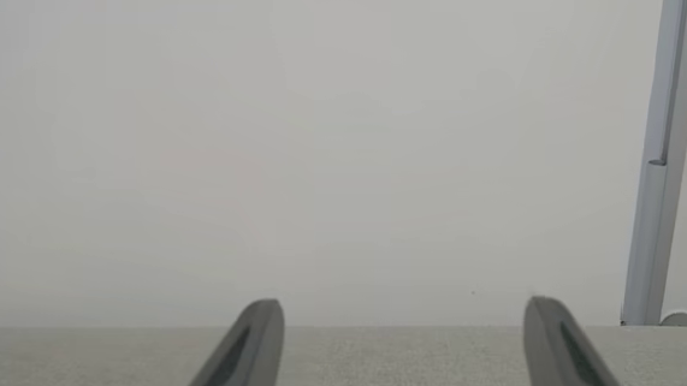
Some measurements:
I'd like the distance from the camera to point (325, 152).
~61.8 centimeters.
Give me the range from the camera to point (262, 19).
~58.3 centimeters.
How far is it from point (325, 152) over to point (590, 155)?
~27.3 centimeters.
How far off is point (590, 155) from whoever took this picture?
~60.0 centimeters.
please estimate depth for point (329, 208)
~63.6 centimeters.
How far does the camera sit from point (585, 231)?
~62.4 centimeters.
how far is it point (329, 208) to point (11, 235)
~34.6 centimeters.
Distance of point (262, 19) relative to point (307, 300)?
~30.0 centimeters.
